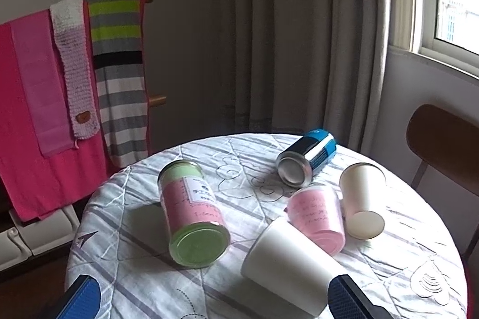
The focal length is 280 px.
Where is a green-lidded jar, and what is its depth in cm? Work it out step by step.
Pixel: (194, 214)
Edge pixels: (165, 218), (219, 208)
Span in the image = sqrt((219 - 165)**2 + (218 - 208)**2) = 55 px
Physical span ~ 5.8 cm
Distance = focal length * physical span / span in the image = 280 * 5.8 / 55 = 29.5 cm
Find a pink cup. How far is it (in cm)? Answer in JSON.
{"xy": [317, 217], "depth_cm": 28.5}
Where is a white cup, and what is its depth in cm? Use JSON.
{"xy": [288, 272], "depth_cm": 22.8}
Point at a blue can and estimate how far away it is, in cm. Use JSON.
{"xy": [308, 163], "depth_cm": 37.9}
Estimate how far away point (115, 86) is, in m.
0.963
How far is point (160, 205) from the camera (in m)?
0.389
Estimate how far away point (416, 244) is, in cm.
29.7
